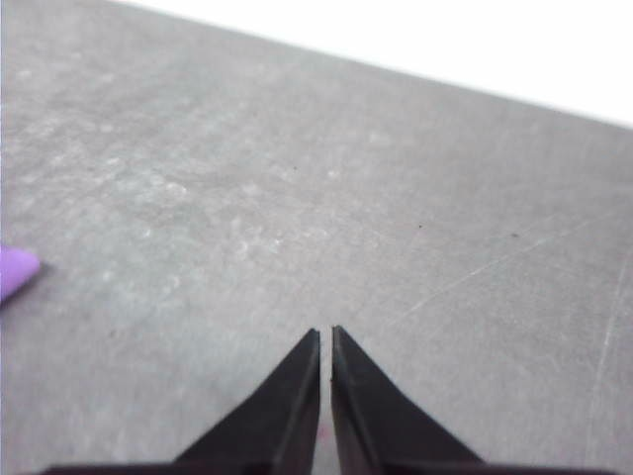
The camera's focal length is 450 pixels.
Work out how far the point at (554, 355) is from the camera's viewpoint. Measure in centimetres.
32.9

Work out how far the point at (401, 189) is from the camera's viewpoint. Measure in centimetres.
45.7

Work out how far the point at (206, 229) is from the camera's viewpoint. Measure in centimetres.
39.4

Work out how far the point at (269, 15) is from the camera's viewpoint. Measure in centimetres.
68.8

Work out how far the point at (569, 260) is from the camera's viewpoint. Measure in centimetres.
40.1

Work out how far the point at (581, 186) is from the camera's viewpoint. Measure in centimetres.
48.5

